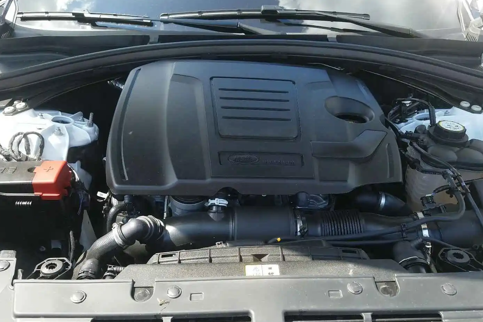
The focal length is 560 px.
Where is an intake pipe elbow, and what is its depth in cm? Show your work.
Position in the image: (119, 243)
Edges: (74, 277), (157, 219)
Apparent size = sqrt((157 - 74)^2 + (277 - 219)^2) = 101 px
Real size: about 21.7 cm
Distance from the camera = focal length * real size / apparent size = 560 * 21.7 / 101 = 120.3 cm
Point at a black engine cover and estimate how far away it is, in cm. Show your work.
Position in the image: (247, 132)
Edges: (111, 127), (392, 134)
Apparent size = sqrt((392 - 111)^2 + (134 - 127)^2) = 281 px
Real size: about 62.0 cm
Distance from the camera = focal length * real size / apparent size = 560 * 62.0 / 281 = 123.6 cm
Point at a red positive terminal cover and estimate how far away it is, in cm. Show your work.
Position in the image: (51, 180)
Edges: (41, 198), (63, 161)
Apparent size = sqrt((63 - 41)^2 + (198 - 161)^2) = 43 px
Real size: about 9.4 cm
Distance from the camera = focal length * real size / apparent size = 560 * 9.4 / 43 = 122.4 cm
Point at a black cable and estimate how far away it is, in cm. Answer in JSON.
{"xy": [463, 188], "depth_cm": 125.9}
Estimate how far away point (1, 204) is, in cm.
121.3
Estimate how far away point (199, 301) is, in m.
1.021
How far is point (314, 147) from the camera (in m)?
1.222
